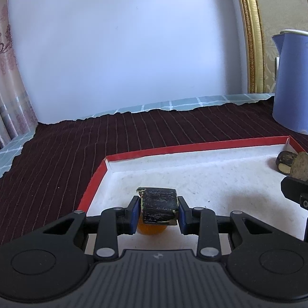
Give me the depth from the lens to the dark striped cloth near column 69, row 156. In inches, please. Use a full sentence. Seen from the camera, the dark striped cloth near column 69, row 156 lies at a depth of 15 inches.
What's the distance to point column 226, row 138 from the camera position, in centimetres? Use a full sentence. The camera is separated from point column 226, row 138 by 33 centimetres.
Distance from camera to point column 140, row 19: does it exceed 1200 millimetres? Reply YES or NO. NO
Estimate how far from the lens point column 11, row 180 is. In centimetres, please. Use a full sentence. The camera is separated from point column 11, row 180 by 34 centimetres.
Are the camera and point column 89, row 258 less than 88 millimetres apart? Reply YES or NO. YES
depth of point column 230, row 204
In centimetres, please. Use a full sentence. Seen from the camera, point column 230, row 204 lies at a depth of 20 centimetres.
